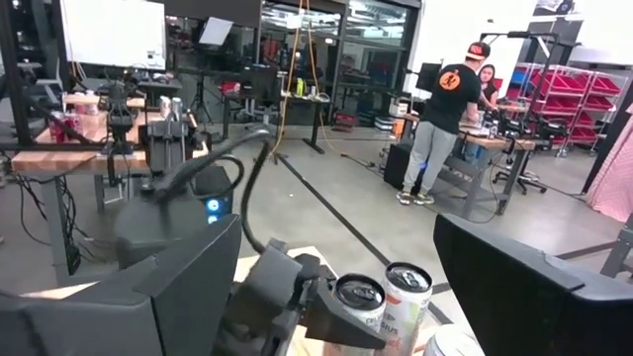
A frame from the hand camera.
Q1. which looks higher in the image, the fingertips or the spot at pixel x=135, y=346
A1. The fingertips.

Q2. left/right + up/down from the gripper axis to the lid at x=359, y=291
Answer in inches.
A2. 1.4in right and 7.0in down.

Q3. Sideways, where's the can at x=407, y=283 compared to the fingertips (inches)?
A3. 3.7in right.

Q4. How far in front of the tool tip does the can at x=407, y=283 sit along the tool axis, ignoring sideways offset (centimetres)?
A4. 19.9cm.

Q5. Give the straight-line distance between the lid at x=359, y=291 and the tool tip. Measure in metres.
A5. 0.257m.

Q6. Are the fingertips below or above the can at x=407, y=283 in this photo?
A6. Above.

